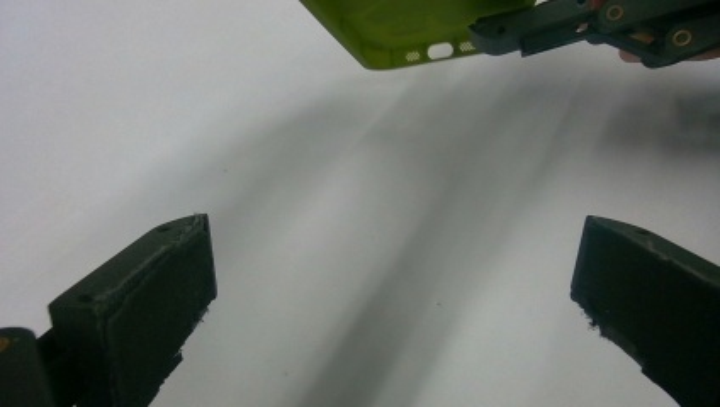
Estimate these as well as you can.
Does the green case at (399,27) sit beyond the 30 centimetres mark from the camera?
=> No.
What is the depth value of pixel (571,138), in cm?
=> About 22 centimetres.
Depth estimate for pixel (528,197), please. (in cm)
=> About 20 centimetres.
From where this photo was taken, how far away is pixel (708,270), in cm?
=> About 6 centimetres.
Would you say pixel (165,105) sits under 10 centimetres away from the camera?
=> No.
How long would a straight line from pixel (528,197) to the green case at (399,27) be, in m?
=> About 0.11 metres.
